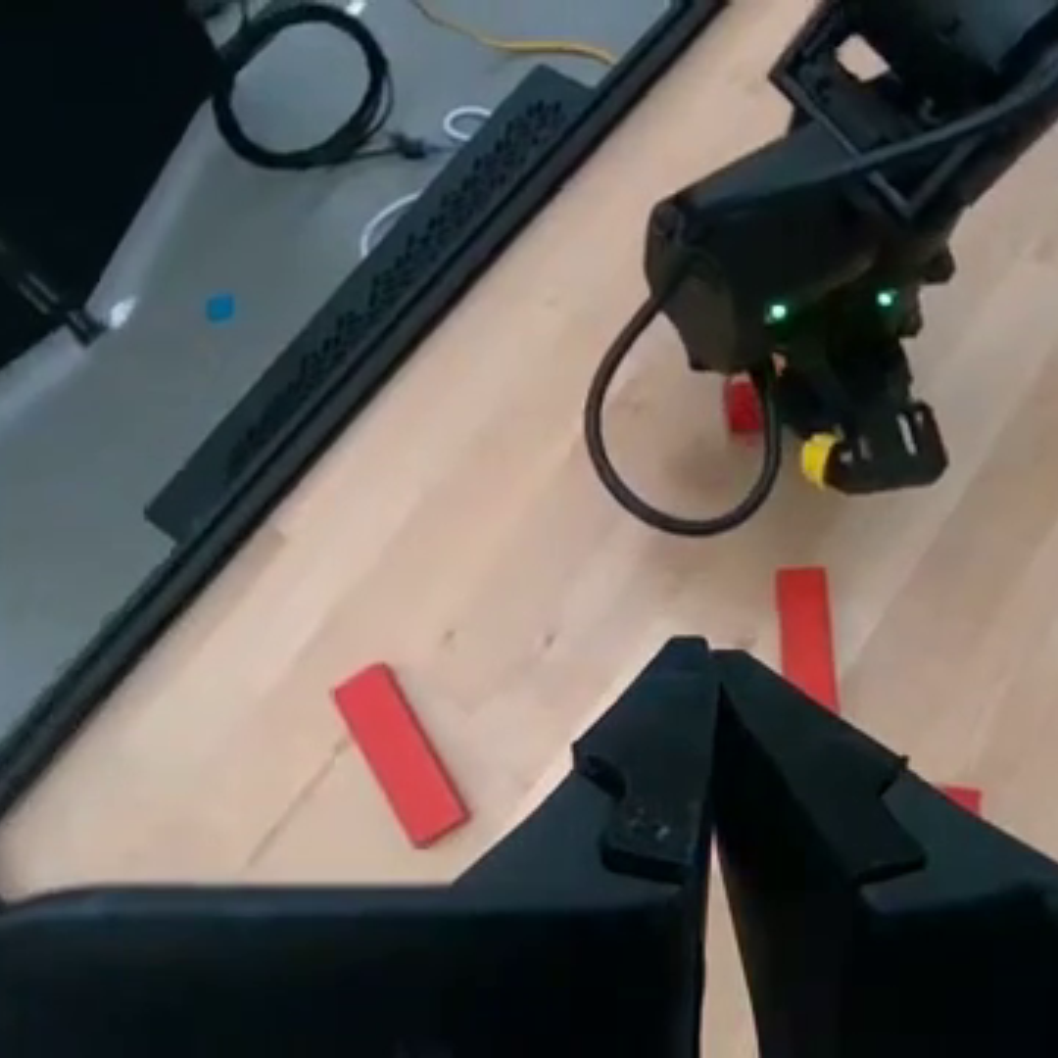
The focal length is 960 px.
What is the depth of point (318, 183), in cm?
165.4
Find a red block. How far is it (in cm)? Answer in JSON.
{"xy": [386, 730], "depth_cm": 48.0}
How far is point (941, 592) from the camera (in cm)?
49.9
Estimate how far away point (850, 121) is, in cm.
32.7
